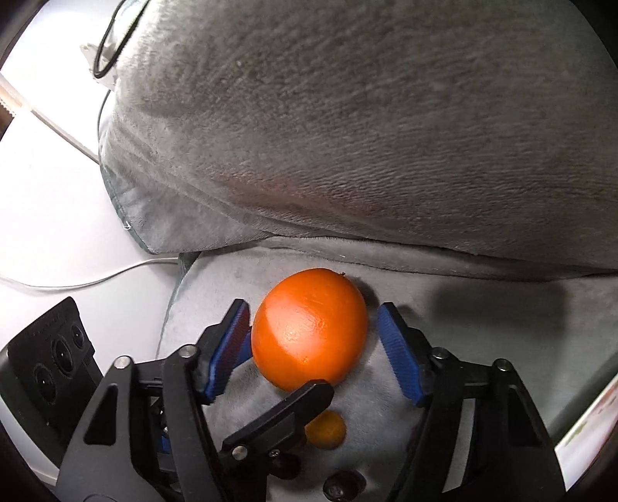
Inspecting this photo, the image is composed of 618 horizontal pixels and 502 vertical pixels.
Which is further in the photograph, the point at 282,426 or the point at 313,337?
the point at 313,337

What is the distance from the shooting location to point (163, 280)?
30.6cm

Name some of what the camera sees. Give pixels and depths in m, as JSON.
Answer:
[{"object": "big grey cushion", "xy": [348, 135], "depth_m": 0.060}]

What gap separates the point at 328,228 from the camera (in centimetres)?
15.3

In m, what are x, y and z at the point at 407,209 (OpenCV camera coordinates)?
(0.036, -0.013, 0.083)

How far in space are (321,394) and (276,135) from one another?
104 mm

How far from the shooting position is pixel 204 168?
107 millimetres

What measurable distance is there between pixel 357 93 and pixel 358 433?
0.547ft

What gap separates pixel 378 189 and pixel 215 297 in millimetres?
227

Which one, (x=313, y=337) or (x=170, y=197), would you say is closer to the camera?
(x=313, y=337)

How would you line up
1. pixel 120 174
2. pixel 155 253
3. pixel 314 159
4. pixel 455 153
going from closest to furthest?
pixel 455 153, pixel 314 159, pixel 120 174, pixel 155 253

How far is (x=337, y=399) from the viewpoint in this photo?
0.426 feet

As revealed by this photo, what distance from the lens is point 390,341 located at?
9.3 centimetres

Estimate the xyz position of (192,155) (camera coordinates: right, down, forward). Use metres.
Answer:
(-0.058, -0.043, 0.101)

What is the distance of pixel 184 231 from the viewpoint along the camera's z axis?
0.769 feet

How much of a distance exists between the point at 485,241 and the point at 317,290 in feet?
0.28

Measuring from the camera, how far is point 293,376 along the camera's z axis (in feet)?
0.35

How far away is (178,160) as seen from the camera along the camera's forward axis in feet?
0.37
